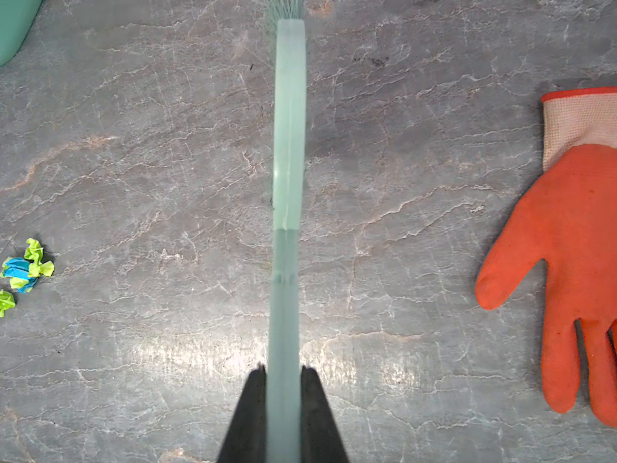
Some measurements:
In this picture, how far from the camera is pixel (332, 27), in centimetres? 27.9 centimetres.
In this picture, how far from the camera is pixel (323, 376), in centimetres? 29.7 centimetres.
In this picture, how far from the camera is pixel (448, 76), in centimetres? 27.4 centimetres.
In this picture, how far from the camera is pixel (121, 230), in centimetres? 30.7 centimetres.
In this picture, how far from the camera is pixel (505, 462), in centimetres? 28.9 centimetres.
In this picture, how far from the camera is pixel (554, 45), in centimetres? 26.6 centimetres.
